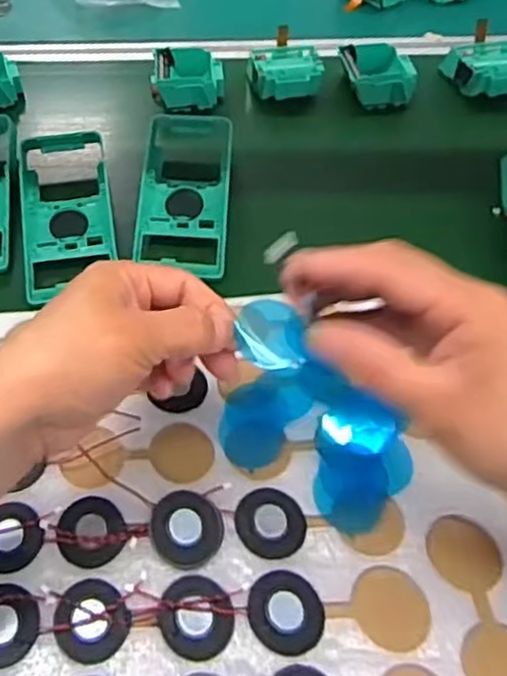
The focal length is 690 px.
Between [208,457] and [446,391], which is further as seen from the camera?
[208,457]

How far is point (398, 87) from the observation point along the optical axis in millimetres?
757

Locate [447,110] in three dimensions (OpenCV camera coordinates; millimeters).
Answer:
(225, -269, 818)

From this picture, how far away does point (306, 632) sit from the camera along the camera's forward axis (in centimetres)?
34.8

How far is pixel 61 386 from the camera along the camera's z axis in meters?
0.27

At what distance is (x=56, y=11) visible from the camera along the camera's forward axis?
0.89 metres

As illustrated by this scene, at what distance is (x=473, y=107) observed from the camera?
817 millimetres

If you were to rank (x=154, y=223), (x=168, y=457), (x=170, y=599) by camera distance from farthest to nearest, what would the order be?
(x=154, y=223) > (x=168, y=457) > (x=170, y=599)

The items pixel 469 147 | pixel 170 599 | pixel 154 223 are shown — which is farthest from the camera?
pixel 469 147

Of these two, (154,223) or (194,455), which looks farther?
(154,223)

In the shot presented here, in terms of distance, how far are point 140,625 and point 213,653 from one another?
0.115 feet

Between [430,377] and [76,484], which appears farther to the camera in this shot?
[76,484]

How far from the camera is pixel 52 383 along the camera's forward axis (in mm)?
265

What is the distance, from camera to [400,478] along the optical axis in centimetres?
39.3

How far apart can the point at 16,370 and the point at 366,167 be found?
0.66m

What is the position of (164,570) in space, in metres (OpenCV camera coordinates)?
(-0.045, 0.109, 0.354)

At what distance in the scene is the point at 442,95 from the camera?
81.1cm

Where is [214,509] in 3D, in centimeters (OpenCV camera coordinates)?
(-2.2, 8.4, 37.0)

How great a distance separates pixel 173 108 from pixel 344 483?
1.679 ft

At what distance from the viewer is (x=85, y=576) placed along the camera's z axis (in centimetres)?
34.8

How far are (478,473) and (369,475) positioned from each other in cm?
9.9

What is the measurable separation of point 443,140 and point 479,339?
0.61 metres

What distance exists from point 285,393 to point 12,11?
2.520ft
